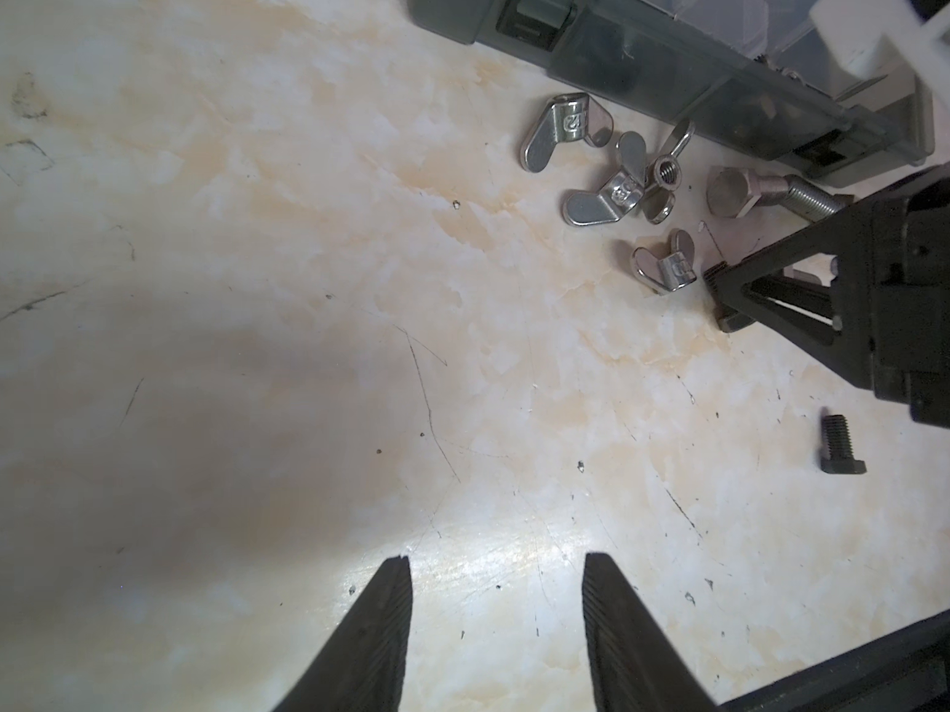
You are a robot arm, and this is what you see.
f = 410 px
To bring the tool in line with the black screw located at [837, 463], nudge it right.
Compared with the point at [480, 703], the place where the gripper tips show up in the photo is higher.
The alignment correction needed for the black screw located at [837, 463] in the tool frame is 0.206 m to the right and 0.076 m down.
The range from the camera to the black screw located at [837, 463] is 0.242 m.
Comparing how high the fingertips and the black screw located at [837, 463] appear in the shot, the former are lower.
